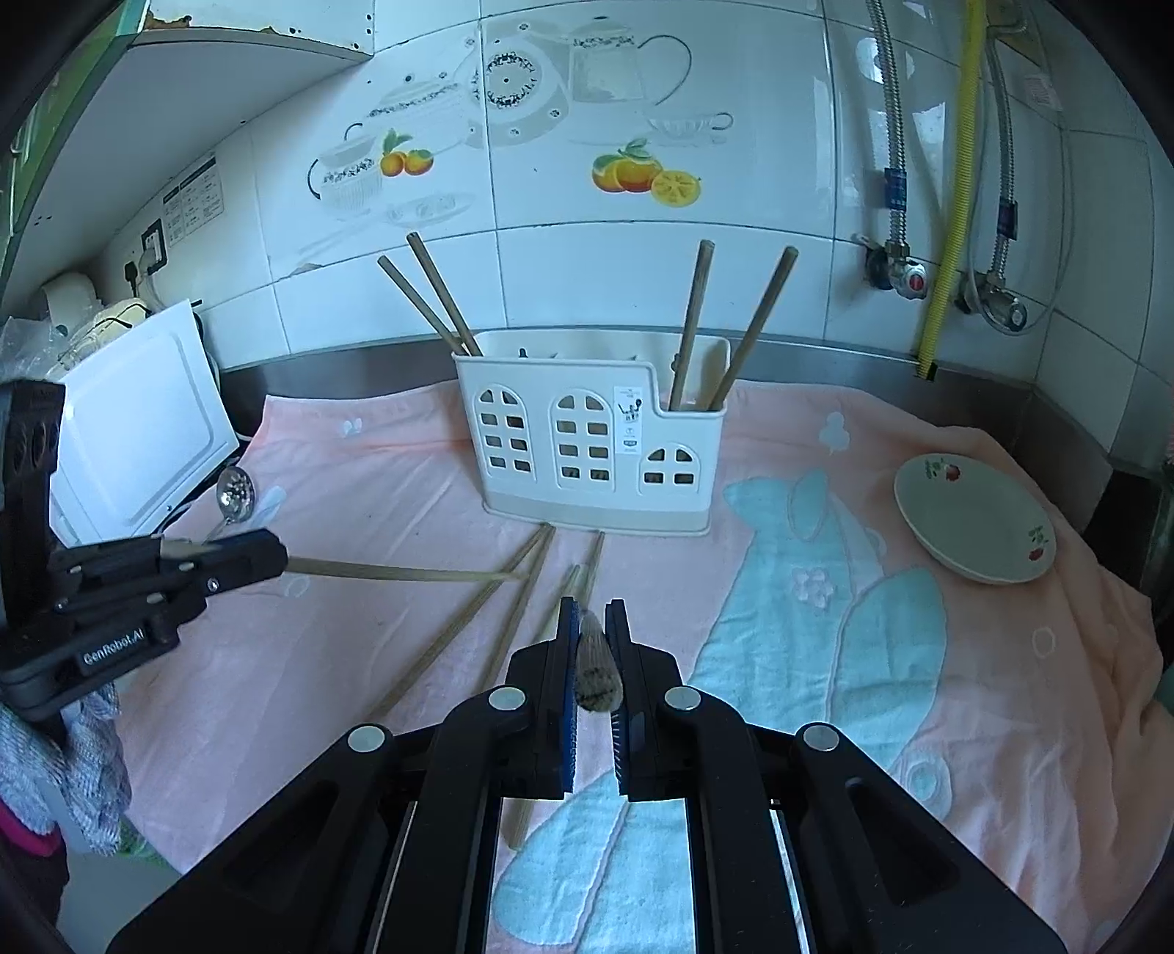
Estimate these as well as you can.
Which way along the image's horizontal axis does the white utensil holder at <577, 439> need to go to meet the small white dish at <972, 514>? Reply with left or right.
right
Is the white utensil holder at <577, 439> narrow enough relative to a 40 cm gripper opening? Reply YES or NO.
YES
